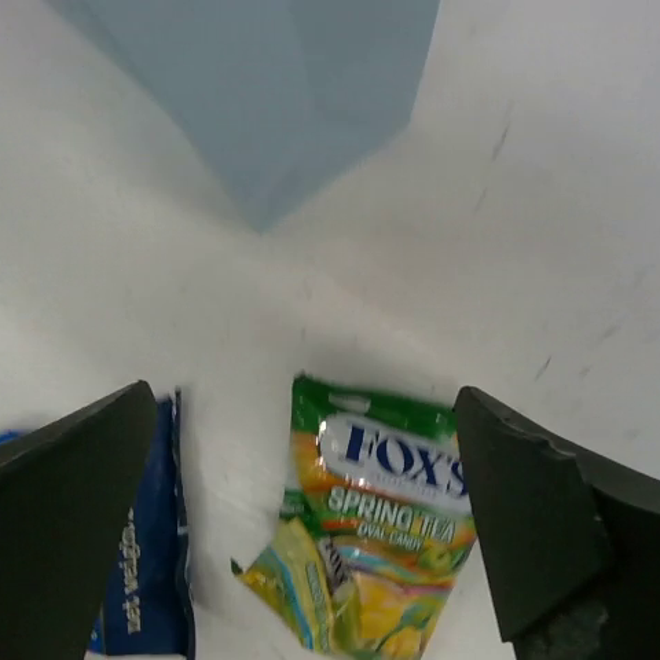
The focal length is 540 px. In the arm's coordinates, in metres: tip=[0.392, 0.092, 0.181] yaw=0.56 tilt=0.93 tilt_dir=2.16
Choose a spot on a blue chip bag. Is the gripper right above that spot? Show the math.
Blue chip bag: pixel (147, 615)
Spot straight below the gripper: (323, 380)
Gap right in the image ≈ -0.088 m
Gap up in the image ≈ -0.121 m
Image right, in the arm's axes = (cos(yaw), sin(yaw)) = (cos(0.56), sin(0.56)) = (0.847, 0.531)
Image up, in the arm's axes = (-sin(yaw), cos(yaw)) = (-0.531, 0.847)
Move = gap right × image right + gap up × image up = -0.088 × (0.847, 0.531) + (-0.121) × (-0.531, 0.847) = (-0.010, -0.149) m
Target = tip + move = (0.392, 0.092) + (-0.010, -0.149) = (0.382, -0.057) m
Distance to move = √((-0.010)² + (-0.149)²) = 0.149 m
Lined up (within 0.02 m)? 0.149 ≥ 0.02, so no
